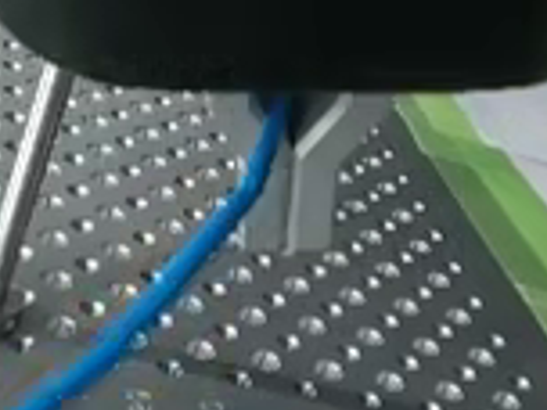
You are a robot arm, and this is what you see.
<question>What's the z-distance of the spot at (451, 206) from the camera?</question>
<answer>Approx. 44.5 cm.</answer>
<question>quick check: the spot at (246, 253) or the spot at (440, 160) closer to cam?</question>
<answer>The spot at (246, 253).</answer>
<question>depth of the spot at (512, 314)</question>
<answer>Approx. 38.8 cm.</answer>
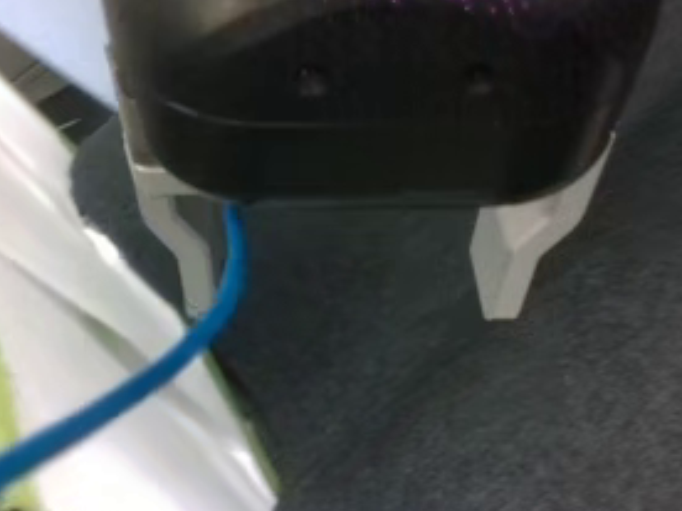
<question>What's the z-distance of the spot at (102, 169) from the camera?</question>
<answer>Approx. 85.0 cm.</answer>
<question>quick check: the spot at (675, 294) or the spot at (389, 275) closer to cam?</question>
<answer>The spot at (675, 294).</answer>
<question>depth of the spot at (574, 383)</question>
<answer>Approx. 56.8 cm.</answer>
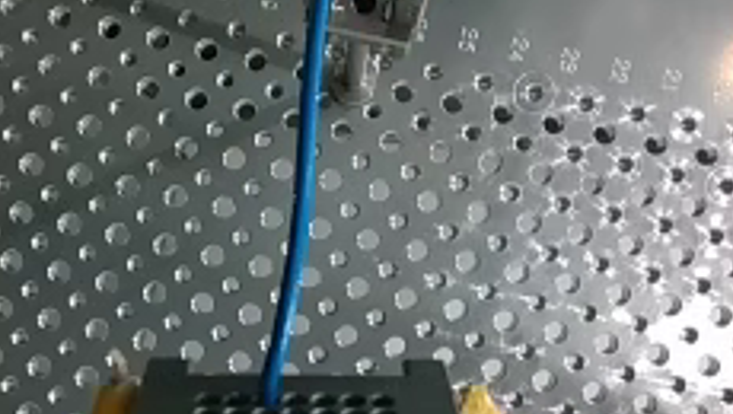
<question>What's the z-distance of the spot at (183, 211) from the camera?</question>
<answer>Approx. 38.2 cm.</answer>
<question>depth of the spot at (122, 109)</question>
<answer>Approx. 38.3 cm.</answer>
